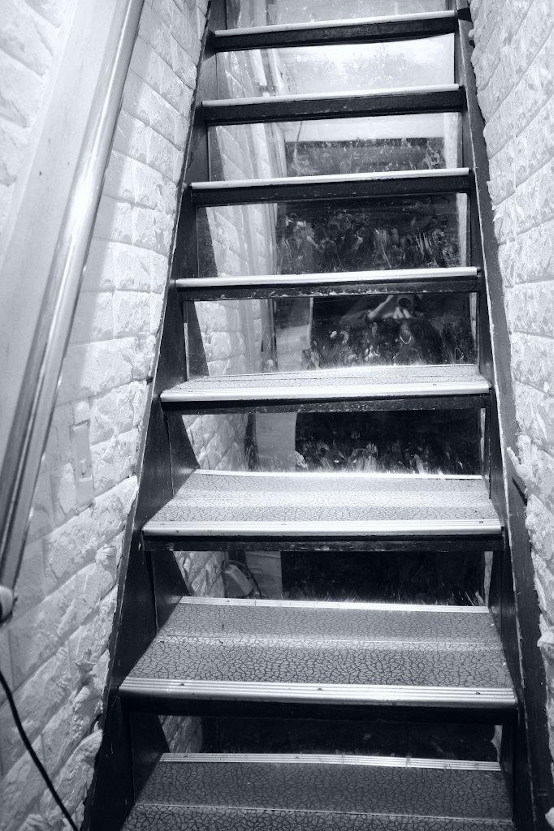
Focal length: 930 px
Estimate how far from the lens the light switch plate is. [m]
1.28 meters
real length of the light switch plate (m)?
0.11 meters
